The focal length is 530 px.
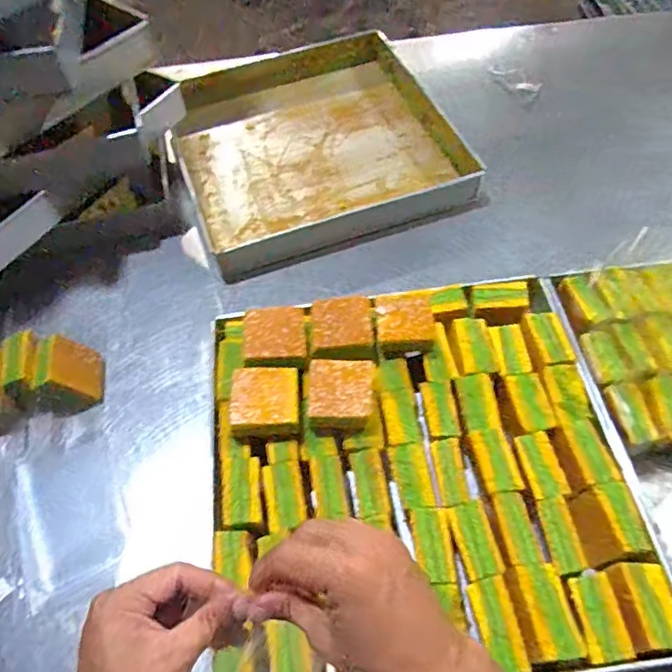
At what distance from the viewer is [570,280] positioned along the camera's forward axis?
69.0 cm

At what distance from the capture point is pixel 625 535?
528 mm

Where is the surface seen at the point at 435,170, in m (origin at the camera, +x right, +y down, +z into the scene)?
(0.174, -0.288, 0.929)

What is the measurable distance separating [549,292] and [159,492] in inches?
21.95

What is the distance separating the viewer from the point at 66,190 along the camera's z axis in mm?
801

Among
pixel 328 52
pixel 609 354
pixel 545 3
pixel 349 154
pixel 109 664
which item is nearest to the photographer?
pixel 109 664

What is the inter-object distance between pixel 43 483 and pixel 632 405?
0.705 meters

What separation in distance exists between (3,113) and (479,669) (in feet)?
2.569

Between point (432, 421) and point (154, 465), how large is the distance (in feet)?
1.160

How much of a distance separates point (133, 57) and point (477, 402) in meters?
0.718

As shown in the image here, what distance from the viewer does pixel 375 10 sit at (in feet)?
5.013

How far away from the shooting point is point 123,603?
0.308 m

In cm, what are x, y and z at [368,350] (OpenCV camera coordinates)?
(3.9, 1.8, 63.0)

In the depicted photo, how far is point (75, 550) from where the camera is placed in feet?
2.025

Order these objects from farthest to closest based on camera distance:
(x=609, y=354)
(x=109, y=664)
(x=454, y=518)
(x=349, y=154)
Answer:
(x=349, y=154), (x=609, y=354), (x=454, y=518), (x=109, y=664)

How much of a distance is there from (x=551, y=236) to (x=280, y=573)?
0.713 metres

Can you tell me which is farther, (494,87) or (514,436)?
(494,87)

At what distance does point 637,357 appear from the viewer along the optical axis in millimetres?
631

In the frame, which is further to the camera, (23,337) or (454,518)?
(23,337)

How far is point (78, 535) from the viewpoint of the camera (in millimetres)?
627

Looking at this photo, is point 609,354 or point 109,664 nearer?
point 109,664

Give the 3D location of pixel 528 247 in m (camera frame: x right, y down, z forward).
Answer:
(0.304, -0.139, 0.839)

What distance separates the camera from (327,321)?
0.633m
